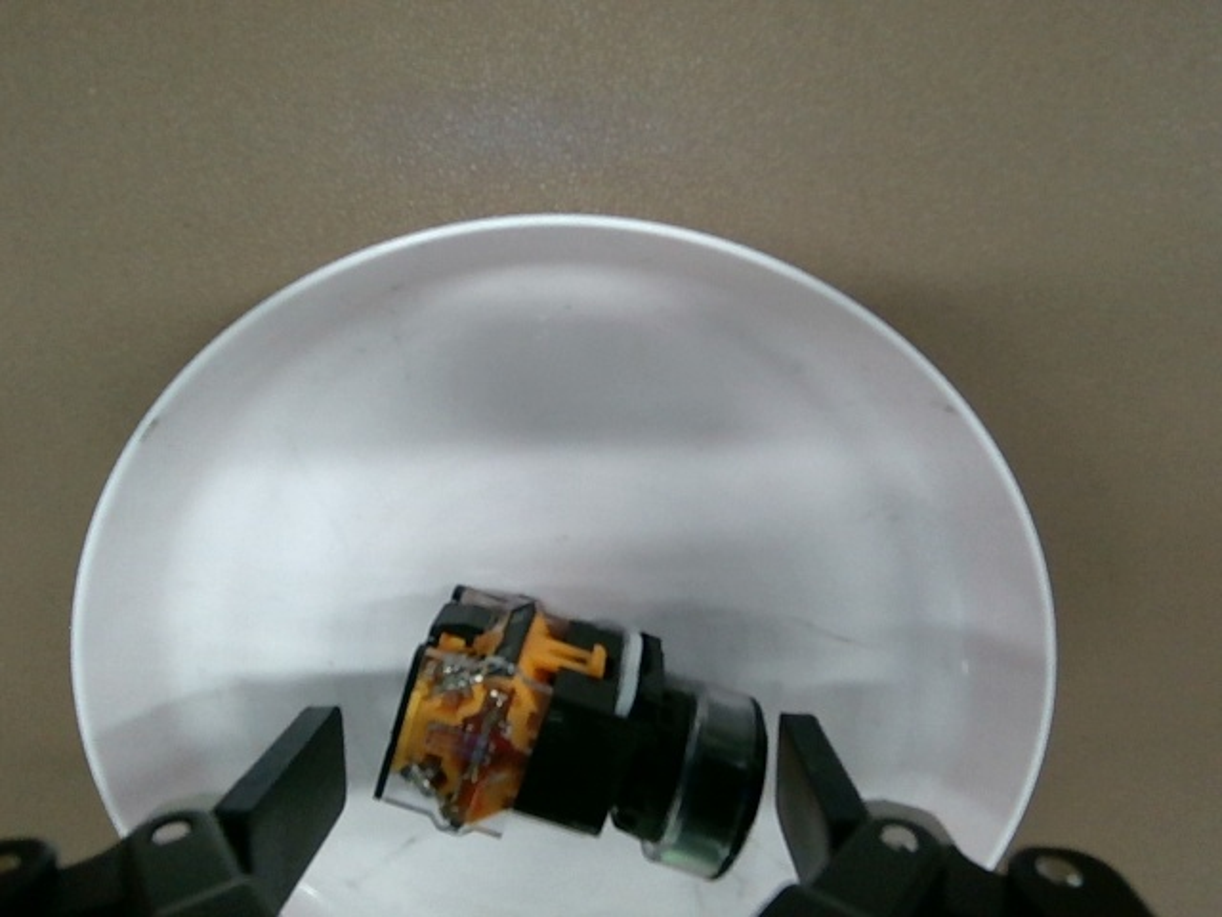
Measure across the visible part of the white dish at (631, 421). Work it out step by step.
Real size ≈ 17.0 cm
Opposite edges: (80, 569), (1040, 562)
Apparent size = √((1040 - 80)² + (569 - 562)²) = 960 px
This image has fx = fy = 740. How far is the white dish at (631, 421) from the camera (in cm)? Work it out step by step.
Distance from the camera = focal length × real size / apparent size = 740 × 17.0 / 960 = 13.1 cm
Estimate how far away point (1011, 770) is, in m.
0.144
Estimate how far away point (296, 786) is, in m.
0.128
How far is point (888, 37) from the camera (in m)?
0.128
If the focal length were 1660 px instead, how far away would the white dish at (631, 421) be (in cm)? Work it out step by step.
Distance from the camera = focal length × real size / apparent size = 1660 × 17.0 / 960 = 29.4 cm
